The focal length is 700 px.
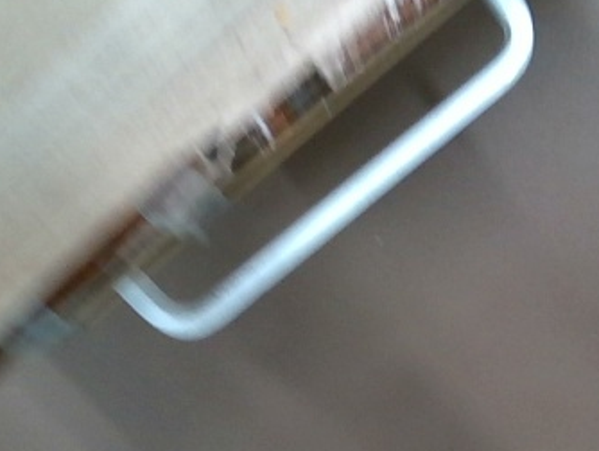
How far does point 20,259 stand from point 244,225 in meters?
0.132

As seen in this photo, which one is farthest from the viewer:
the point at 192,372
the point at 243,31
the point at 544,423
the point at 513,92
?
the point at 192,372

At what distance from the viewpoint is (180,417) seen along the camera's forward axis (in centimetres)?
41.4

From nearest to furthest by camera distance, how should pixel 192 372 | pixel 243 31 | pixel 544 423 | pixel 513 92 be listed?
pixel 243 31, pixel 513 92, pixel 544 423, pixel 192 372

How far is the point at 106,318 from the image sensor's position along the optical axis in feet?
1.348

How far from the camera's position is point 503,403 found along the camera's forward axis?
15.07 inches

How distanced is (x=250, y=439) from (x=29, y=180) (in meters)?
0.207

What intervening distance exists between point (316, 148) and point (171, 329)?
0.517ft

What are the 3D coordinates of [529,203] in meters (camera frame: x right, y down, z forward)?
(0.124, -0.012, 0.364)

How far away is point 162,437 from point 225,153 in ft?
0.859

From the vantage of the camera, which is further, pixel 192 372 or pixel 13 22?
pixel 192 372

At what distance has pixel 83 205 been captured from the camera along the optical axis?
0.279 meters

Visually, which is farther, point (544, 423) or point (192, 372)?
point (192, 372)

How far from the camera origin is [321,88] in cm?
20.0

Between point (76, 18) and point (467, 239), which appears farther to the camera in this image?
point (467, 239)

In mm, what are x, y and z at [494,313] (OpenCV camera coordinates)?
(108, 49, 376)

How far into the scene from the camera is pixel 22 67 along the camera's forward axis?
0.897 ft

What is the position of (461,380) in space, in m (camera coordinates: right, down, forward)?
(0.093, 0.088, 0.384)

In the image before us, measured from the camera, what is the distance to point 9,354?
0.220 meters

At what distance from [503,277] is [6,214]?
244 millimetres

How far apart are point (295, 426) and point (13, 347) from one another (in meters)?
0.219

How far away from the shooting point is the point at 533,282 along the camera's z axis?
1.213 ft

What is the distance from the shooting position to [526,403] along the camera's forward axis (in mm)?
380
